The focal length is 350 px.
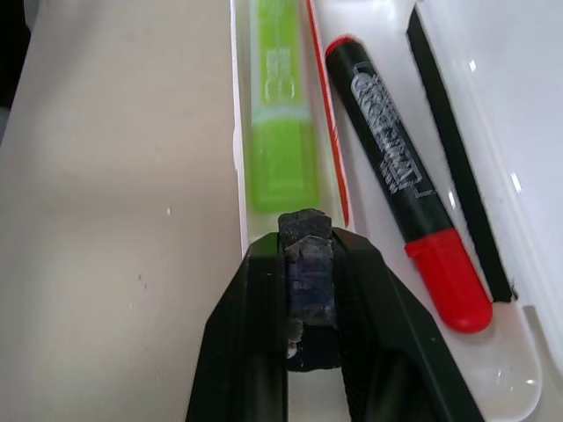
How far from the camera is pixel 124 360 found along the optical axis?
130 millimetres

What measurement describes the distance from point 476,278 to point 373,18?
0.443 feet

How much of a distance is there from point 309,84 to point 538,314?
0.126 m

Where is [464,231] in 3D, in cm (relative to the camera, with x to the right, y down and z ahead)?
(7.5, 0.9, 13.6)

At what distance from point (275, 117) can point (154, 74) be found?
0.252ft

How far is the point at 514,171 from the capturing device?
0.130 metres

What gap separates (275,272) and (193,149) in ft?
0.345

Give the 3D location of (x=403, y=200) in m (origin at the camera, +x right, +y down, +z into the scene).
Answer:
(0.047, -0.003, 0.129)

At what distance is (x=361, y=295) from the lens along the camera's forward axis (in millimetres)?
66

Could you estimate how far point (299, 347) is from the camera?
0.080 m

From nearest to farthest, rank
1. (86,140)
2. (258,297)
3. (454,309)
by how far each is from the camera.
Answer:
(258,297), (454,309), (86,140)

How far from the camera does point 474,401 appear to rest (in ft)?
0.172

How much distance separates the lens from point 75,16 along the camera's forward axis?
19.4 cm

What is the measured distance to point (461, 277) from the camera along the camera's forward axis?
0.118 metres

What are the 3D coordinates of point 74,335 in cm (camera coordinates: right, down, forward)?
(-7.9, 4.9, 13.4)

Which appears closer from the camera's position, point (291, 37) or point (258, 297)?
point (258, 297)

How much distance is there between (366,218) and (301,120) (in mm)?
49

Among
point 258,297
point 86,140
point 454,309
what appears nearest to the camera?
point 258,297

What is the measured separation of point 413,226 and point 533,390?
0.220 feet

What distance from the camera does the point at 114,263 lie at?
142 mm

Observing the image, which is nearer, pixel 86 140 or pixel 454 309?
pixel 454 309

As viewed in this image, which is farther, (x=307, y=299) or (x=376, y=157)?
(x=376, y=157)

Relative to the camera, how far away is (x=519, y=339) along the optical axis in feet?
0.395
